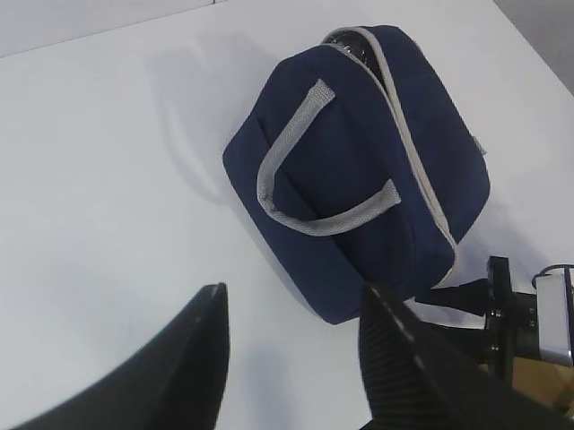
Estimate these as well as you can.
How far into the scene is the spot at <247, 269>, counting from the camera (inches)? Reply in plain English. From the viewpoint of this photo, the spot at <247, 269> is 19.7 in away.
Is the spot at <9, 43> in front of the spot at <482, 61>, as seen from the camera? yes
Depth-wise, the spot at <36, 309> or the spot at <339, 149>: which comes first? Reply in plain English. Weighing the spot at <36, 309> against the spot at <339, 149> for camera distance, the nearer is the spot at <339, 149>.
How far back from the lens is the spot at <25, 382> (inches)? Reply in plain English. Relative to the camera, the spot at <25, 382> sits at a depth of 16.2 in.
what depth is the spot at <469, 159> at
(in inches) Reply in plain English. Relative to the camera, the spot at <469, 159> sits at a depth of 15.3 in.
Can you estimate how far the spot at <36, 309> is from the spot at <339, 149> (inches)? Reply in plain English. The distance separating the spot at <339, 149> and the spot at <36, 309> is roughly 13.1 in.
